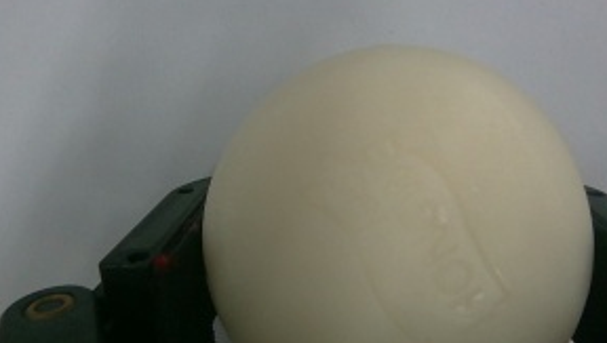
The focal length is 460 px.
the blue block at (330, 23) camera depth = Blue block not visible.
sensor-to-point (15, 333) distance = 6 cm.
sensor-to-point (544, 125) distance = 7 cm.
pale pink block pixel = Not in frame.
